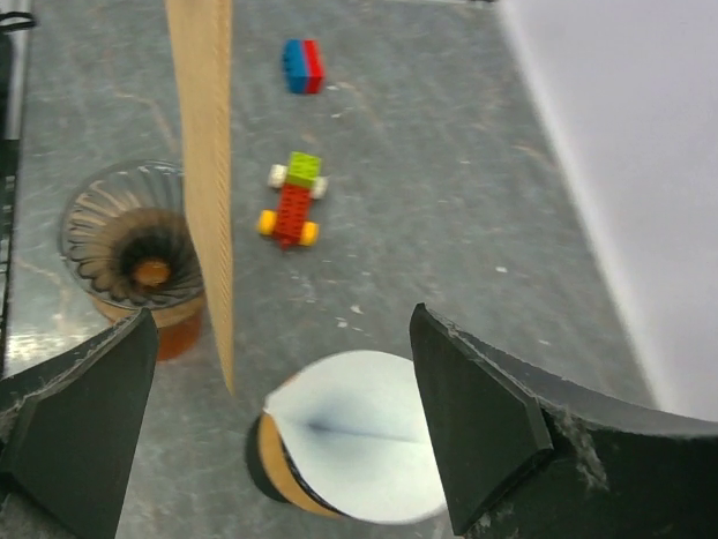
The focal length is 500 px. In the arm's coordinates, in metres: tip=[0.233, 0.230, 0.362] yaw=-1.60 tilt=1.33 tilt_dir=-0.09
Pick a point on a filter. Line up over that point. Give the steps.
Filter: at (126, 241)
Where the gripper would land: (205, 438)
Offset right in the picture ≈ -0.077 m
Offset up in the picture ≈ 0.125 m
Picture right, in the arm's axes = (cos(yaw), sin(yaw)) = (cos(-1.60), sin(-1.60)) = (-0.029, -1.000)
Picture up, in the arm's axes = (-sin(yaw), cos(yaw)) = (1.000, -0.029)
Move = offset right × picture right + offset up × picture up = -0.077 × (-0.029, -1.000) + 0.125 × (1.000, -0.029) = (0.127, 0.073) m
Goal = tip + move = (0.233, 0.230) + (0.127, 0.073) = (0.360, 0.303) m
Length of the move = √(0.127² + 0.073²) = 0.146 m
Lined up to begin with (within 0.02 m)? 0.146 ≥ 0.02, so no
